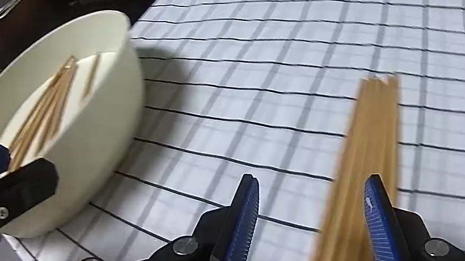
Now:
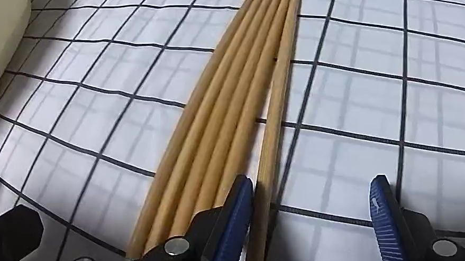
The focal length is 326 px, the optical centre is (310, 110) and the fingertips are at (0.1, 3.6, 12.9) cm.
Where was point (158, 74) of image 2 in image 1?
[301, 153]
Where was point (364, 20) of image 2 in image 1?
[447, 106]
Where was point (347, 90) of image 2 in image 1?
[442, 164]
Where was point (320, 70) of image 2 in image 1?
[422, 150]
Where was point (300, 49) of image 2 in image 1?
[404, 133]
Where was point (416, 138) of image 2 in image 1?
out of view
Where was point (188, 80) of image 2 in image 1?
[328, 159]
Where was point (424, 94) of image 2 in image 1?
out of view
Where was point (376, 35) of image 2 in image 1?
[457, 119]
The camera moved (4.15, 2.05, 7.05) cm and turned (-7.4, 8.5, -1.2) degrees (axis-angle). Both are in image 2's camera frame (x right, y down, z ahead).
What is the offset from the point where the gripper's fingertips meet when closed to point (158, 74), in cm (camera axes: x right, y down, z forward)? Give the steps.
In image 1: (301, 153)
Lens distortion: too large to triangulate
Depth by eye: about 16.6 cm
Right of the camera: about -8.5 cm
Down from the camera: about -2.0 cm
Offset = (right, down, depth) - fingertips = (-8.5, -2.0, 16.6) - (0.1, 3.6, 12.9) = (-8.6, -5.6, 3.7) cm
Between the fingers? no
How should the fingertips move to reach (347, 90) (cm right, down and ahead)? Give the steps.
In image 1: (442, 164)
Lens distortion: too large to triangulate
Depth by eye: about 15.6 cm
Right of the camera = (x - centre x) * depth / focal length = (347 - 310) * 15.6 / 326 = 1.8 cm
Down from the camera = (y - centre y) * depth / focal length = (90 - 110) * 15.6 / 326 = -1.0 cm
Offset = (right, down, depth) - fingertips = (1.8, -1.0, 15.6) - (0.1, 3.6, 12.9) = (1.7, -4.6, 2.7) cm
Between the fingers? no
